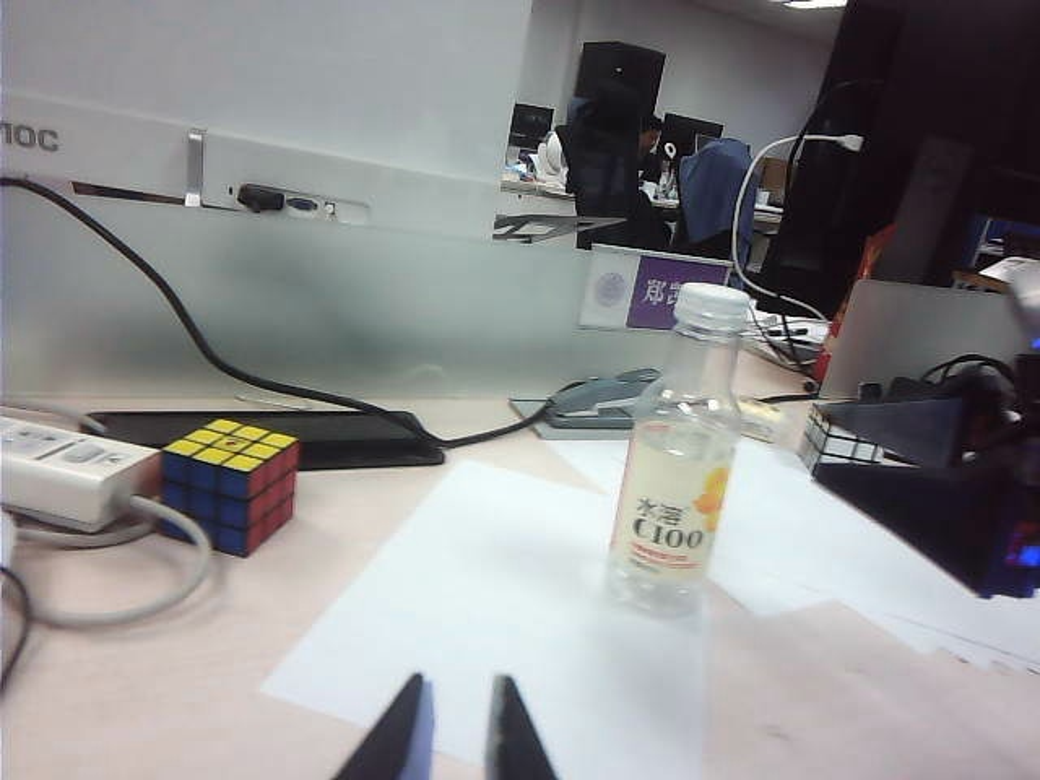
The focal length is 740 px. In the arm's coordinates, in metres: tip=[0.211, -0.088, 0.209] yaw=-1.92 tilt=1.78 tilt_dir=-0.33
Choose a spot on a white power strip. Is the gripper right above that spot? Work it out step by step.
White power strip: pixel (73, 468)
Where the gripper would land: below the picture
Error right in the picture ≈ -0.241 m
Error up in the picture ≈ 0.309 m
Picture right, in the arm's axes = (cos(yaw), sin(yaw)) = (cos(-1.92), sin(-1.92)) = (-0.342, -0.940)
Picture up, in the arm's axes = (-sin(yaw), cos(yaw)) = (0.940, -0.342)
Move = error right × picture right + error up × picture up = -0.241 × (-0.342, -0.940) + 0.309 × (0.940, -0.342) = (0.373, 0.121) m
New position = tip + move = (0.211, -0.088) + (0.373, 0.121) = (0.584, 0.033) m
Distance to move = √(0.373² + 0.121²) = 0.392 m
Lined up (within 0.02 m)? 0.392 ≥ 0.02, so no
